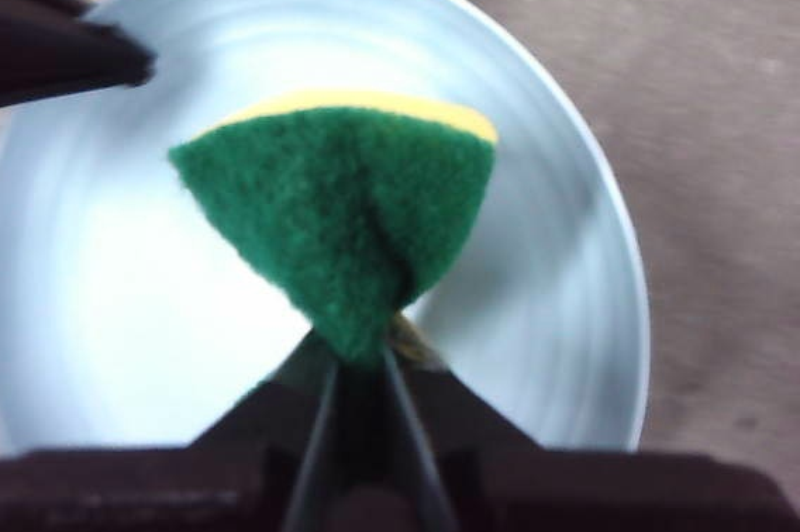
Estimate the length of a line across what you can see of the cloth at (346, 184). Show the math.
Actual size ≈ 4.0 cm
Opposite edges: (257, 272), (417, 117)
Apparent size = √((417 − 257)² + (272 − 117)²) = 223 px
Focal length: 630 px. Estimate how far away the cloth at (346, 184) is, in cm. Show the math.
Distance = focal length × actual size / apparent size = 630 × 4.0 / 223 = 11.3 cm
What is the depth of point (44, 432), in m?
0.20
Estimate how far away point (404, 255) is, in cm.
11.6
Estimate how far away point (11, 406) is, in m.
0.20
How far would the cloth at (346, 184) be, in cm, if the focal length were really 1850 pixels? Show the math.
Distance = focal length × actual size / apparent size = 1850 × 4.0 / 223 = 33.2 cm
